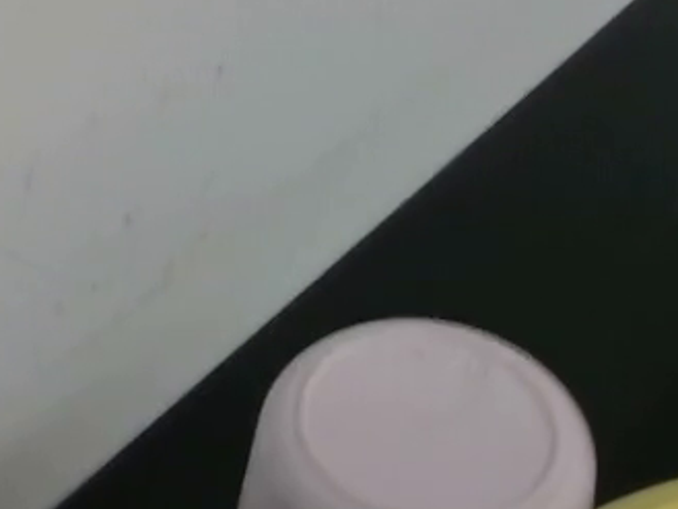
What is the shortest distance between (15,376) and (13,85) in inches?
3.61

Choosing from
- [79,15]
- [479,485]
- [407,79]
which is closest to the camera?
[479,485]

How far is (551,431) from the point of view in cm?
23.2

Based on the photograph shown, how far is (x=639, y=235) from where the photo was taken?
508 mm

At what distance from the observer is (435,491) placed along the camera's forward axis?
0.703 feet

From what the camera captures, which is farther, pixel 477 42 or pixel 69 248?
pixel 477 42

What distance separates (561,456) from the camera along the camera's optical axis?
0.23 meters

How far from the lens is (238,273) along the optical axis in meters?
0.41

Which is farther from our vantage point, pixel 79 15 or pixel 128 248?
pixel 128 248

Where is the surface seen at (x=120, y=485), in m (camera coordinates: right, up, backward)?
(-0.071, -0.076, -0.405)

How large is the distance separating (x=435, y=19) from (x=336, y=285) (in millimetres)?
103

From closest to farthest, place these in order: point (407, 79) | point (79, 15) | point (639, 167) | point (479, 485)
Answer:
1. point (479, 485)
2. point (79, 15)
3. point (407, 79)
4. point (639, 167)

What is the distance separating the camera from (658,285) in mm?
488

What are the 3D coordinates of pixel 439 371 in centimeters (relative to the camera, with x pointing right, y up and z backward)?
(1.9, -2.2, -23.9)

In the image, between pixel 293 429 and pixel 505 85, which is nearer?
pixel 293 429

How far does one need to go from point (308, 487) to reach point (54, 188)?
0.13 meters

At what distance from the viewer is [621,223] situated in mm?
513

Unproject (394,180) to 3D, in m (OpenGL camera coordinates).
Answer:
(0.021, 0.028, -0.471)

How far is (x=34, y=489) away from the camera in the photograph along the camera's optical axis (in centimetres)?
38.0

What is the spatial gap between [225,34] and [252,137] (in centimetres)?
4.5

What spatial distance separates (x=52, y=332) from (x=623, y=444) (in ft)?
0.67

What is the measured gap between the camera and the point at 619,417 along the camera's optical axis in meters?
0.44

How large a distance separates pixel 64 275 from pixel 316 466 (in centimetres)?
14.0
